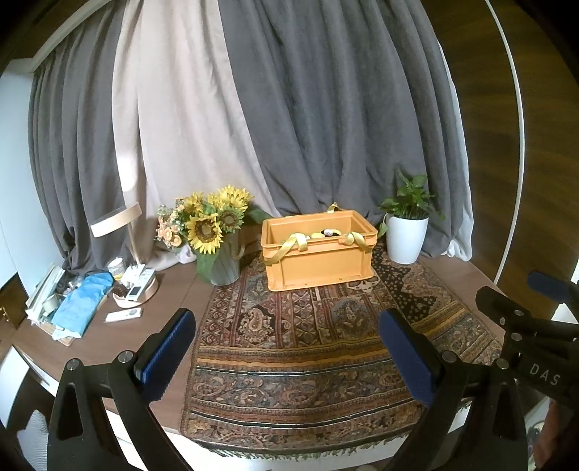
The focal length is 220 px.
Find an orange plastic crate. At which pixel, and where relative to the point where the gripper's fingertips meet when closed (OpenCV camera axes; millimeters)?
(318, 258), offset (79, -2, 427)

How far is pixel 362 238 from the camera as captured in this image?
51.2 cm

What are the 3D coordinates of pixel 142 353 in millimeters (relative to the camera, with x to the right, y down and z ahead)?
(-57, 42, 66)

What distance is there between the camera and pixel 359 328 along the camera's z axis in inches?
17.56

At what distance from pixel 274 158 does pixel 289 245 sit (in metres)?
0.303

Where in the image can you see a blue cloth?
(81, 304)

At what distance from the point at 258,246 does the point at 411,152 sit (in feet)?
2.035

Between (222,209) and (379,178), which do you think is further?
(379,178)

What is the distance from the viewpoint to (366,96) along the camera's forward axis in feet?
1.856

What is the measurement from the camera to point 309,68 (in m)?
0.504

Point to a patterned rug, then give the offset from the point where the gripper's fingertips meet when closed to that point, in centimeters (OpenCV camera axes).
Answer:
(311, 347), offset (4.9, 17.3, 28.7)

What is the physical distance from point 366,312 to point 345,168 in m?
0.412

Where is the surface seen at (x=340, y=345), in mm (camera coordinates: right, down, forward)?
(110, 204, 414)

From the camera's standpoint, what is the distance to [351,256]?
563mm

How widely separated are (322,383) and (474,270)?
0.619 metres

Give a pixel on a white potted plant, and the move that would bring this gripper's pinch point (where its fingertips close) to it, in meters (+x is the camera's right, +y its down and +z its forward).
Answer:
[407,232], offset (0.351, -0.075, 0.446)

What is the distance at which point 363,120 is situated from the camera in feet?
2.063

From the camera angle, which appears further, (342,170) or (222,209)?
(342,170)

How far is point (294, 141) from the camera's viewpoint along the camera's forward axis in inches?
23.37

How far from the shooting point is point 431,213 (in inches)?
23.41
